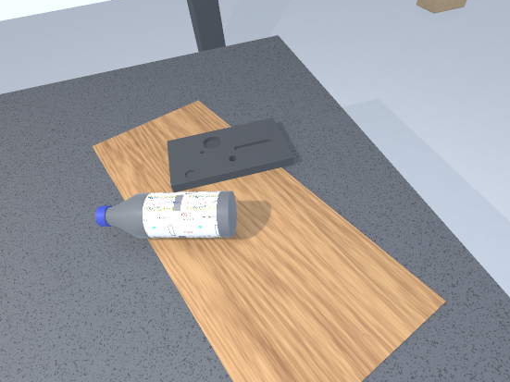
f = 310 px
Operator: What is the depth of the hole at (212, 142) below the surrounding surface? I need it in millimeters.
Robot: 8 mm.
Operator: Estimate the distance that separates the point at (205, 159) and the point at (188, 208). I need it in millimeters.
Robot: 157 mm.
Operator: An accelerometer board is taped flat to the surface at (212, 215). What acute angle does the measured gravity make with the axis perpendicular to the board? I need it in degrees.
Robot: 41 deg.
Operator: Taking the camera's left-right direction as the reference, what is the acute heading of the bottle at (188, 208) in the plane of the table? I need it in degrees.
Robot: 4 deg.
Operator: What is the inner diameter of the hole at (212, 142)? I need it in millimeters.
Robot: 35 mm.
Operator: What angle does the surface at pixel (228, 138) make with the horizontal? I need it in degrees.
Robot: 0 deg.
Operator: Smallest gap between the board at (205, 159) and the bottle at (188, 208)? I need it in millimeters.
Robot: 44 mm.
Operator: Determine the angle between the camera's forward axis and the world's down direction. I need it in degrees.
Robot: 44 deg.
